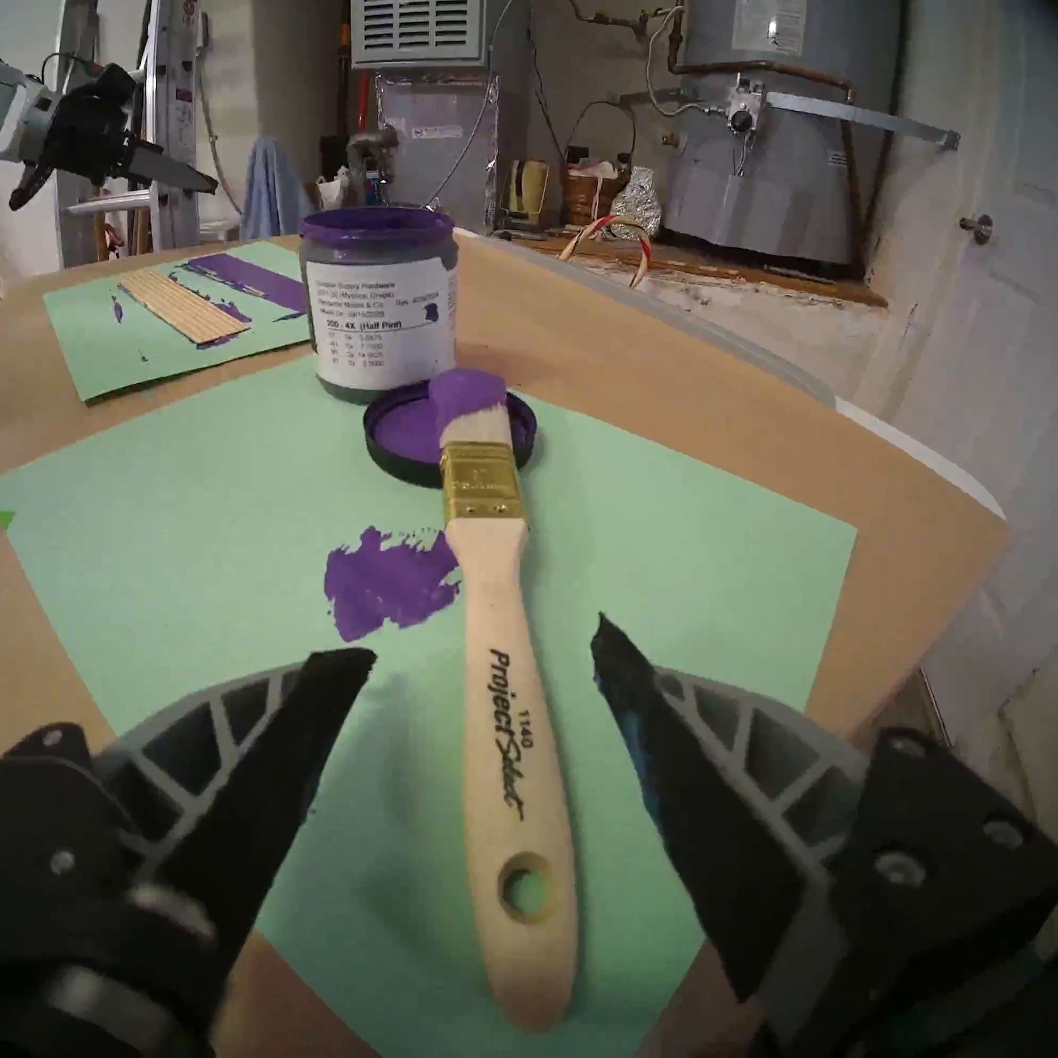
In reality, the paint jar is 2.6 inches wide.
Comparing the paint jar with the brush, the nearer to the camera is the brush.
